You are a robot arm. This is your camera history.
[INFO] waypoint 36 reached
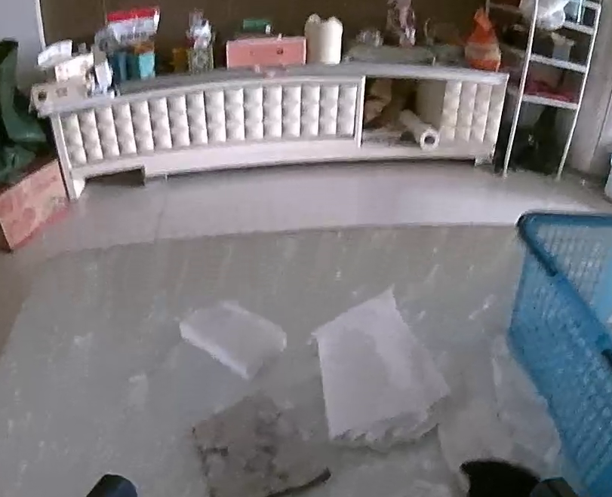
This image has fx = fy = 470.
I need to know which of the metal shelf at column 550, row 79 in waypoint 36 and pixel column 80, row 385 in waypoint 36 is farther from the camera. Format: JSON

{"result": "metal shelf at column 550, row 79 in waypoint 36"}

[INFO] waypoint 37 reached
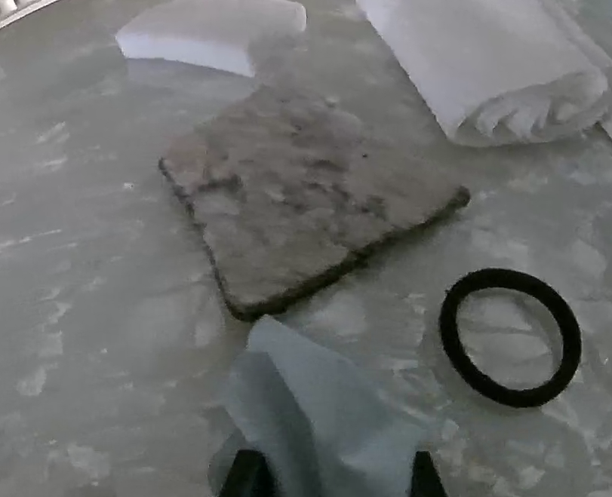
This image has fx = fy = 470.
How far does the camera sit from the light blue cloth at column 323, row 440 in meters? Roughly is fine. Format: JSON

{"result_m": 0.1}

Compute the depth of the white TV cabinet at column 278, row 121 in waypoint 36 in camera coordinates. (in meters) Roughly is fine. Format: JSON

{"result_m": 1.6}

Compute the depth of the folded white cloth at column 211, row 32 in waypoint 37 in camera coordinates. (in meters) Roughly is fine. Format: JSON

{"result_m": 0.2}

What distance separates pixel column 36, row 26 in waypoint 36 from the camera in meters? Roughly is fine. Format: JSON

{"result_m": 1.5}

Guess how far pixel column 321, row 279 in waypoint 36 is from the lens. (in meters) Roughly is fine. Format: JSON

{"result_m": 0.5}

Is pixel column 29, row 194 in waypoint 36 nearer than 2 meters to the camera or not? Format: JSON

{"result": true}

